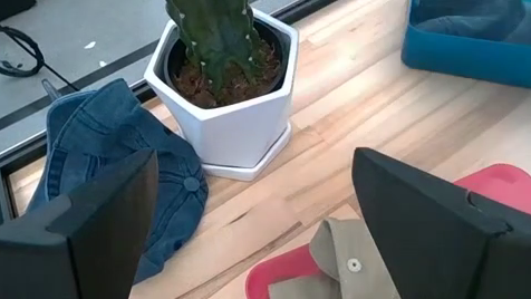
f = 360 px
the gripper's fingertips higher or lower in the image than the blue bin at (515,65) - Lower
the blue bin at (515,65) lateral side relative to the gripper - Right
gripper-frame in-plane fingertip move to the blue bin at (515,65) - Right 12.5 inches / down 1.6 inches
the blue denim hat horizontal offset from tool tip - Left 4.9 inches
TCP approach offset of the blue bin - 11.8 inches
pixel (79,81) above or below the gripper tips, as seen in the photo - Above
